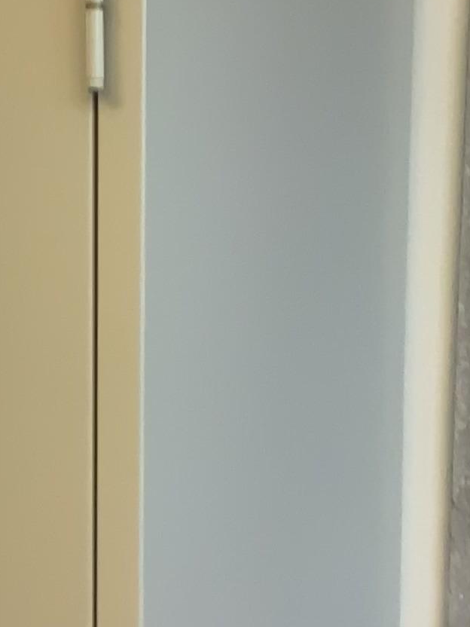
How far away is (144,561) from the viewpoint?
27.3 inches

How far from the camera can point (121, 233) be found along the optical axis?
2.15 ft

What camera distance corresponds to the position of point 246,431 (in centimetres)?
81

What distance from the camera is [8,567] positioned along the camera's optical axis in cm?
72

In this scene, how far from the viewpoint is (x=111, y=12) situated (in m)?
0.64

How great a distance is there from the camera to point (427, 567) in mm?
1176

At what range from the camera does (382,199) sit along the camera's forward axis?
1041mm

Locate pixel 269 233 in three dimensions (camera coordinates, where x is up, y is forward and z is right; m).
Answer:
(0.05, 0.82, 0.02)

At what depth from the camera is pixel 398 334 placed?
1.10 meters

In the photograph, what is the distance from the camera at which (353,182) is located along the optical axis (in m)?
0.97

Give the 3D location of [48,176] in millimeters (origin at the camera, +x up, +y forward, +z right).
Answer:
(77, 673, -105)
